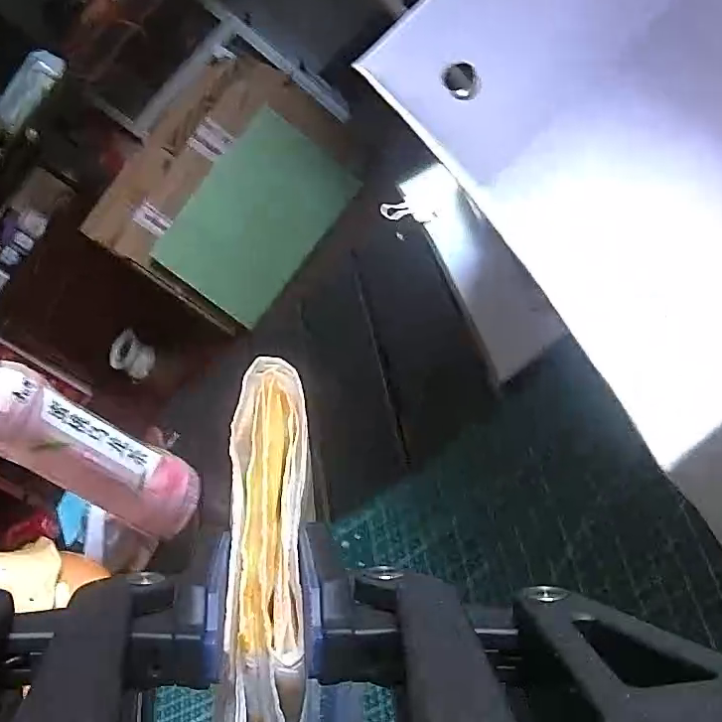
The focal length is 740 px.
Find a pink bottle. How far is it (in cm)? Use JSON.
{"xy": [6, 406], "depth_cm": 45.8}
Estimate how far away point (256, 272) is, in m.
1.74
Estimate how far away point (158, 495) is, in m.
0.51
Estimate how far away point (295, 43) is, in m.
1.98
